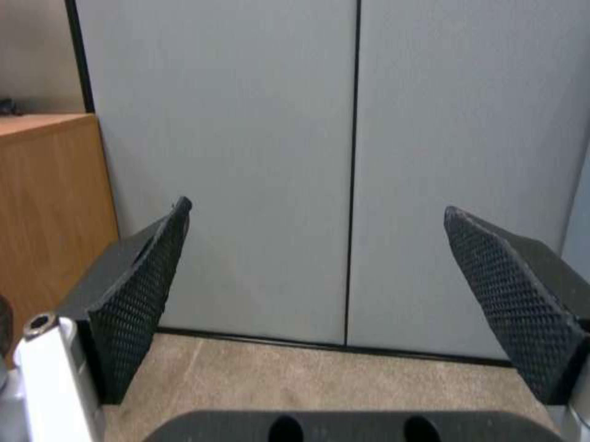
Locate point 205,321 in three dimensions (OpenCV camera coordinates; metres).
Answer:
(-0.221, 0.184, 0.736)

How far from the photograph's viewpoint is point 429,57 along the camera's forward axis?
50.8 centimetres

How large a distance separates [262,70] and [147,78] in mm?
232

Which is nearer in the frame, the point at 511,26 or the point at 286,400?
the point at 511,26

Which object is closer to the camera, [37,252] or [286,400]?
[37,252]

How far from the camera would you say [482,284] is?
100 millimetres

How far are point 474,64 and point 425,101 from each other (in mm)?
86

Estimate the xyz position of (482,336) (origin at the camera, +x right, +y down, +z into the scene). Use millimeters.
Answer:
(401, 186, 638)

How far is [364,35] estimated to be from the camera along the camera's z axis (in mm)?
513

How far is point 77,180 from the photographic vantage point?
0.57 meters

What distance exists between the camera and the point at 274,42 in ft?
1.76

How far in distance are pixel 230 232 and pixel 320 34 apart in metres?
0.35

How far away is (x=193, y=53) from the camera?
1.841 ft

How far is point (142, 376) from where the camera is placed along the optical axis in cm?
65.7

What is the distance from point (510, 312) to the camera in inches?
3.42

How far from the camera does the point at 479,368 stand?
0.65 meters

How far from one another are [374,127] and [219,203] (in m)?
0.34

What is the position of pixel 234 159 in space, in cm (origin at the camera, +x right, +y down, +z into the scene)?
(-12.4, -9.4, 60.8)

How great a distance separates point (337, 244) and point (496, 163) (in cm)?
31.2

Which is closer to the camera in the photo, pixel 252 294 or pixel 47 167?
pixel 47 167

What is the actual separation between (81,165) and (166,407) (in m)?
0.40
